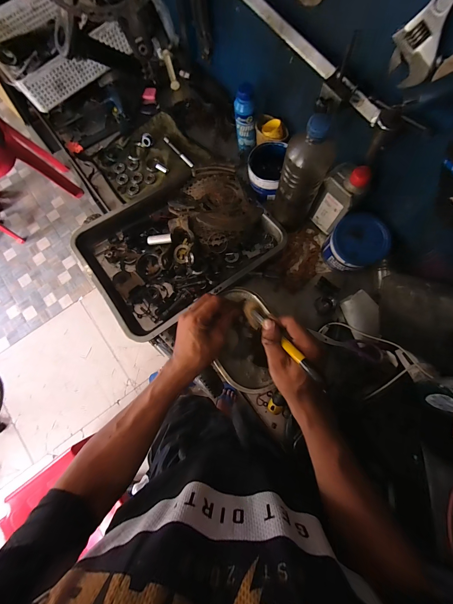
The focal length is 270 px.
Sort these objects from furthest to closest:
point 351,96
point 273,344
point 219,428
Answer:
point 219,428
point 351,96
point 273,344

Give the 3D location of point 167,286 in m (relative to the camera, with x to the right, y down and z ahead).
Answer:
(-0.129, -0.033, 0.576)

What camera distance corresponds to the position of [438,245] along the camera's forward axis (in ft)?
1.54

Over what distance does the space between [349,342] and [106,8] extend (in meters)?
0.66

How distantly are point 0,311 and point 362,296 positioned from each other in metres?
1.84

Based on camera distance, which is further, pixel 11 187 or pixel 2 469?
pixel 11 187

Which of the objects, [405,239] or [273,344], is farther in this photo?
[405,239]

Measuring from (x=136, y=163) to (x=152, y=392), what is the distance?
580 mm

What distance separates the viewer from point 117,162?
679mm

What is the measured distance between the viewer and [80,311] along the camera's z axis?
149.7 centimetres

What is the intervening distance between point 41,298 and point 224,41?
1.51 m

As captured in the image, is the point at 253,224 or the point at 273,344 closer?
the point at 273,344

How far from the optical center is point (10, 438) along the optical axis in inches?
52.70

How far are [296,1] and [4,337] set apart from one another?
5.933 feet

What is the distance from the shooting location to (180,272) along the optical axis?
1.924 feet

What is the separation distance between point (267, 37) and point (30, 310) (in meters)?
1.65

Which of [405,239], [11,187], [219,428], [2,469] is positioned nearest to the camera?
[405,239]

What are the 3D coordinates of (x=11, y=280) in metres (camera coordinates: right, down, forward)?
(-1.245, -0.125, 1.541)

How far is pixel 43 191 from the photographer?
5.319 feet

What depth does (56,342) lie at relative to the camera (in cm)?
145.7

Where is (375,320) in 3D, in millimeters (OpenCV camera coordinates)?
(312, 40, 558)

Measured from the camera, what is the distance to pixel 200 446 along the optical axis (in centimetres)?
48.1

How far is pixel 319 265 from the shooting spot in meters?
0.61
